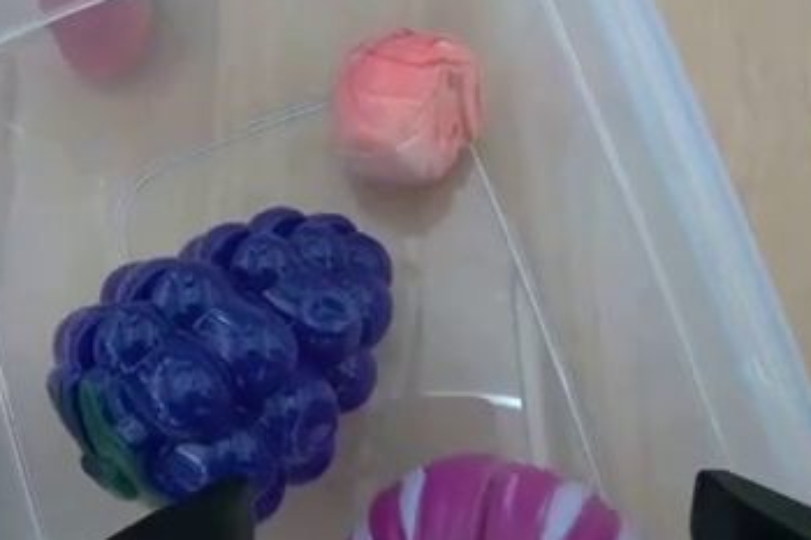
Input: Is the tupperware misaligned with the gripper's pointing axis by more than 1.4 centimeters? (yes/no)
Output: Yes.
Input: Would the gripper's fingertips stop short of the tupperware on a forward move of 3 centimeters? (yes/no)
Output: Yes.
